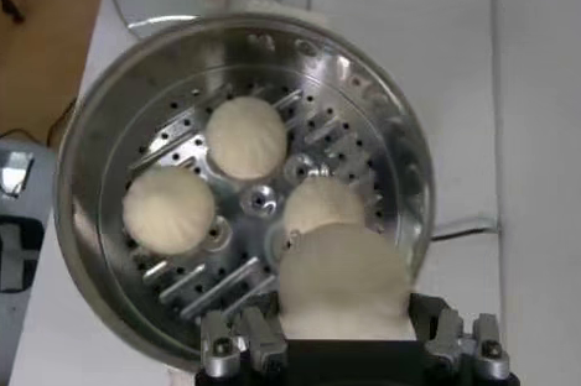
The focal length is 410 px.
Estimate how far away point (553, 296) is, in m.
0.47
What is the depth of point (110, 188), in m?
0.37
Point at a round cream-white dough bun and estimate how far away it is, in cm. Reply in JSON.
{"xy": [169, 199], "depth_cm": 32.9}
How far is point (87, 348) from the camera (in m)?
0.47
